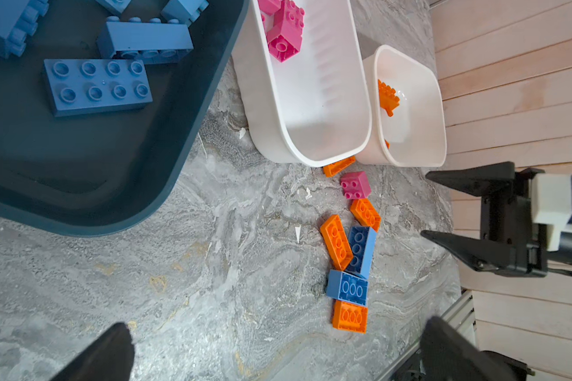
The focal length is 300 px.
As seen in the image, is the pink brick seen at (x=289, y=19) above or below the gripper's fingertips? above
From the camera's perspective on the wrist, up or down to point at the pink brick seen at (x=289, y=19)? up
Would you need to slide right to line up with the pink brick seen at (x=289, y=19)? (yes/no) yes
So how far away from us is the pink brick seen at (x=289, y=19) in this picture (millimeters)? 346 millimeters
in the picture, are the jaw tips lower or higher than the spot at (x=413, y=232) lower
